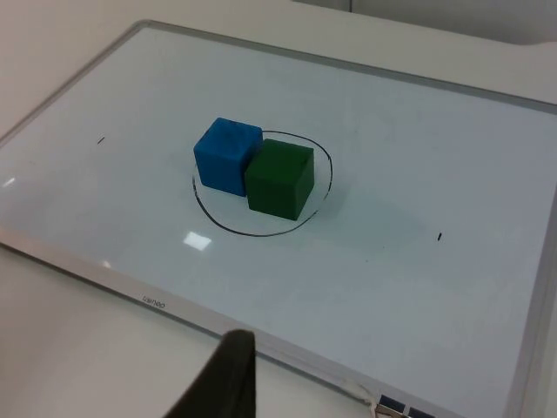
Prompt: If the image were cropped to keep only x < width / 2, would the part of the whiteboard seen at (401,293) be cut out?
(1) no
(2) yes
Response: 2

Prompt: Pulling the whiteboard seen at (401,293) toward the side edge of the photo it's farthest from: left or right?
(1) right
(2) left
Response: 2

